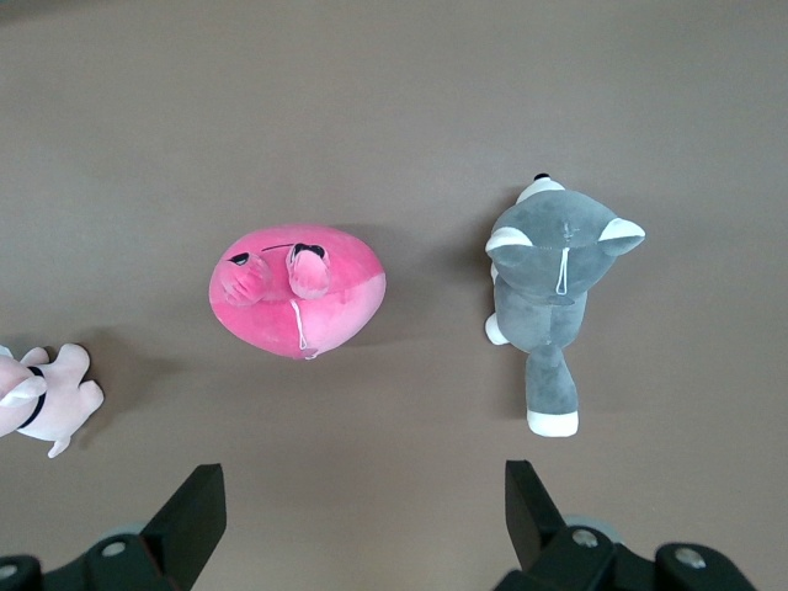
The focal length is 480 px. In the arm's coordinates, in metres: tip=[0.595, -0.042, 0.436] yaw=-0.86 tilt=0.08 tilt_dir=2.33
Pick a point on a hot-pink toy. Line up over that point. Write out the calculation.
Hot-pink toy: pixel (298, 289)
Going straight down, the gripper lands at: (414, 302)
Gap right in the picture ≈ -0.094 m
Gap up in the picture ≈ 0.036 m
Picture right, in the arm's axes = (cos(yaw), sin(yaw)) = (cos(-0.86), sin(-0.86)) = (0.652, -0.758)
Picture up, in the arm's axes = (-sin(yaw), cos(yaw)) = (0.758, 0.652)
Move = gap right × picture right + gap up × picture up = -0.094 × (0.652, -0.758) + 0.036 × (0.758, 0.652) = (-0.034, 0.095) m
Goal = tip + move = (0.595, -0.042) + (-0.034, 0.095) = (0.561, 0.053) m
Distance to move = √((-0.034)² + 0.095²) = 0.101 m
Lined up already (within 0.02 m)? 0.101 ≥ 0.02, so no
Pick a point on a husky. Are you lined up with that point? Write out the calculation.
Husky: pixel (553, 287)
Going straight down, the gripper lands at: (414, 302)
Gap right in the picture ≈ 0.137 m
Gap up in the picture ≈ 0.033 m
Picture right, in the arm's axes = (cos(yaw), sin(yaw)) = (cos(-0.86), sin(-0.86)) = (0.652, -0.758)
Picture up, in the arm's axes = (-sin(yaw), cos(yaw)) = (0.758, 0.652)
Move = gap right × picture right + gap up × picture up = 0.137 × (0.652, -0.758) + 0.033 × (0.758, 0.652) = (0.114, -0.082) m
Goal = tip + move = (0.595, -0.042) + (0.114, -0.082) = (0.709, -0.124) m
Distance to move = √(0.114² + (-0.082)²) = 0.140 m
Lined up (within 0.02 m)? 0.140 ≥ 0.02, so no
